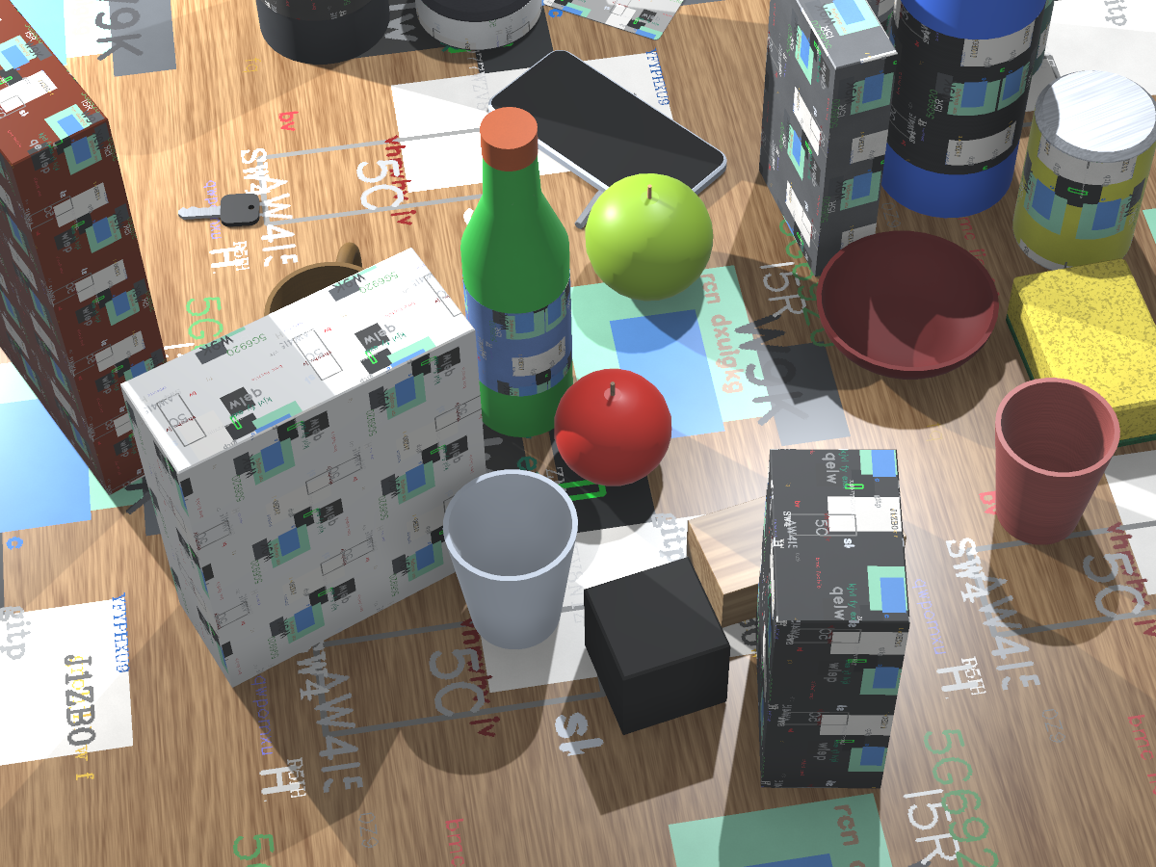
Determine the physical width of the box at (x=312, y=461).
1) 0.19 m 2) 0.12 m
Answer: 1) 0.19 m
teleop here, will the bottle at (x=517, y=282) fit between the pads at 0.03 m open?
1) No 2) Yes
Answer: 1) No
In this picture, how far from the camera is the box at (x=312, y=461)?
1) 1.23 m 2) 2.68 m
Answer: 1) 1.23 m
How far is the can at (x=1085, y=170) located from the bottle at (x=517, y=282)?
1) 0.16 m 2) 0.35 m
Answer: 2) 0.35 m
